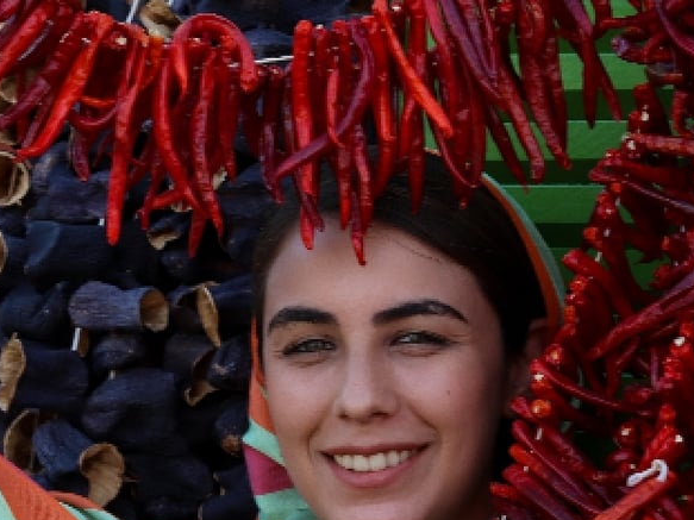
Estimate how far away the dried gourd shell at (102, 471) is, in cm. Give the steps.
Edges: (103, 443), (103, 508)
True size ≈ 9.0 cm
Apparent size = 508 - 443 = 65 px
Focal length ≈ 3090 px
Depth = focal length · true size / apparent size = 3090 · 9.0 / 65 = 427.8 cm
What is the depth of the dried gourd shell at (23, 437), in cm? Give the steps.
Edges: (31, 409), (22, 470)
True size ≈ 8.6 cm
Apparent size = √((31 - 22)² + (470 - 409)²) = 62 px
Depth = focal length · true size / apparent size = 3090 · 8.6 / 62 = 428.6 cm
